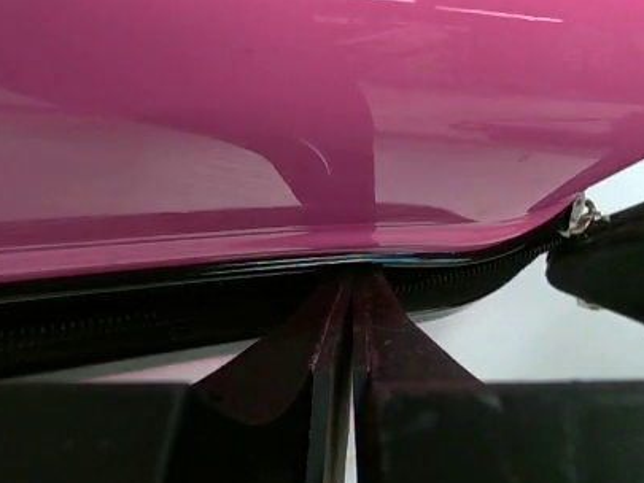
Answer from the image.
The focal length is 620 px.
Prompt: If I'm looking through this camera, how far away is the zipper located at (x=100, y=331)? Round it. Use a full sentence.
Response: The camera is separated from the zipper located at (x=100, y=331) by 5 in.

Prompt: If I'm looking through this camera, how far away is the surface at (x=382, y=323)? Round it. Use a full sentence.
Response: The camera is separated from the surface at (x=382, y=323) by 4 in.

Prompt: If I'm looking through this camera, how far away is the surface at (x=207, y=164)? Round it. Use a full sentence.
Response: The camera is separated from the surface at (x=207, y=164) by 3 in.

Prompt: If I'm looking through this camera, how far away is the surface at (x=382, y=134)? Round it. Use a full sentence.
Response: The camera is separated from the surface at (x=382, y=134) by 3 in.

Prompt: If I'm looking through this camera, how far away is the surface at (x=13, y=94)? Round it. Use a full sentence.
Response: The camera is separated from the surface at (x=13, y=94) by 3 in.

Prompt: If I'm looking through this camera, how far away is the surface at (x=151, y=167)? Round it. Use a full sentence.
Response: The camera is separated from the surface at (x=151, y=167) by 3 in.

